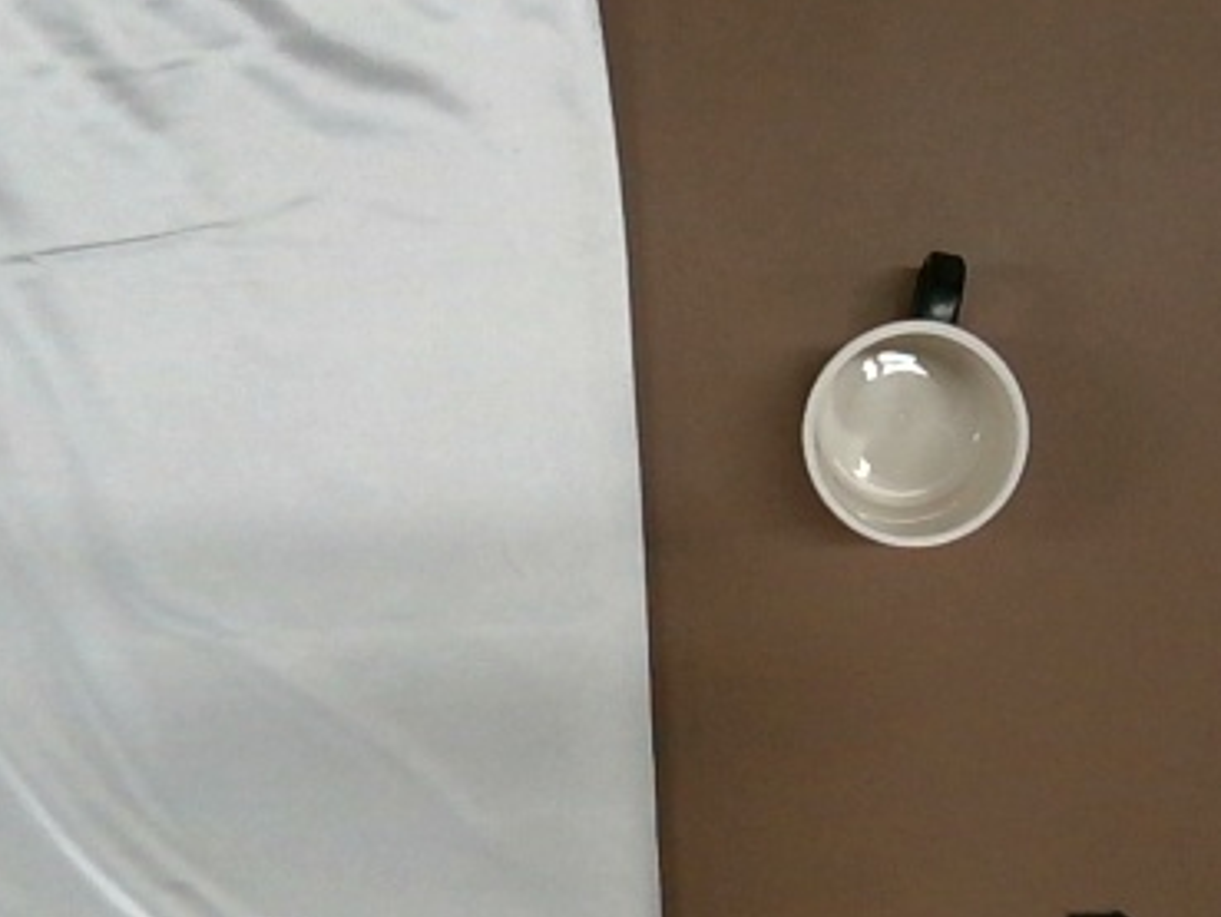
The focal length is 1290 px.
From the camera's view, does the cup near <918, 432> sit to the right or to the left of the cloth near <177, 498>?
right

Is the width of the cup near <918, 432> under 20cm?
yep

